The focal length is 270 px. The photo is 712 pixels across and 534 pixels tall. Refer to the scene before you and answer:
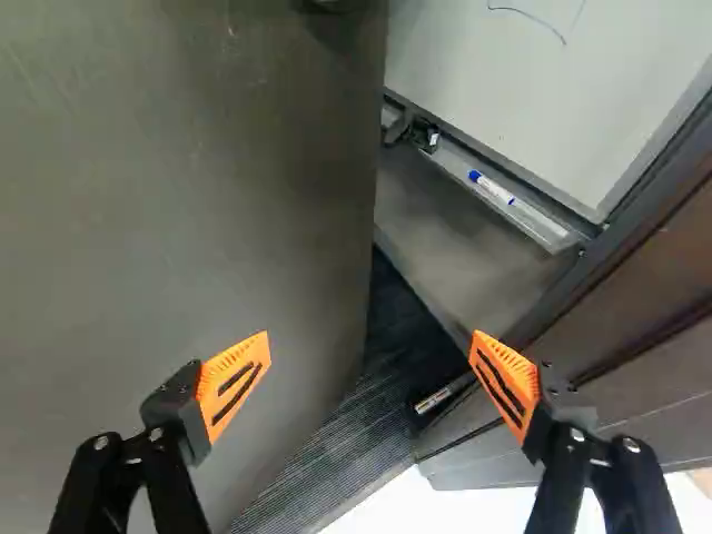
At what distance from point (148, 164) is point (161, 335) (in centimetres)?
15.1

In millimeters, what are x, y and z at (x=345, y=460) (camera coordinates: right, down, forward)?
(-63, 575, 839)

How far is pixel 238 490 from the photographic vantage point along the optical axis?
2.022 feet

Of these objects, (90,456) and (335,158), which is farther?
(335,158)

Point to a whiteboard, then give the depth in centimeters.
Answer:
(555, 89), 44.0 centimeters

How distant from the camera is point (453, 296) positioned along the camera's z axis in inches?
38.56

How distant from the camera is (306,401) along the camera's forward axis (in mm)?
642

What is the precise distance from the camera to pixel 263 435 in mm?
556

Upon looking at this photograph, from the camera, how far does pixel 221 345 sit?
306 mm

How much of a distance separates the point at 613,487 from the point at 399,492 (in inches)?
35.67

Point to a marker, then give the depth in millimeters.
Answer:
(493, 190), 575 millimeters

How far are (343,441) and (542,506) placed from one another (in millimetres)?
923

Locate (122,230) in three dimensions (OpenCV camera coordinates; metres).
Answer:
(-0.159, -0.032, 0.172)

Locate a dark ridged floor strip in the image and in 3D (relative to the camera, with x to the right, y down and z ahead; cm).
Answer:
(334,444), at (-10.1, 54.0, 86.3)

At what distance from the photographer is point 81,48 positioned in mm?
117

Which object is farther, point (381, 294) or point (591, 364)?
point (381, 294)

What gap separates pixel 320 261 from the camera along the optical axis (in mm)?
373

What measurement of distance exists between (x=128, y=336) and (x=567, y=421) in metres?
0.294

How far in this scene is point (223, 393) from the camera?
13.2 centimetres
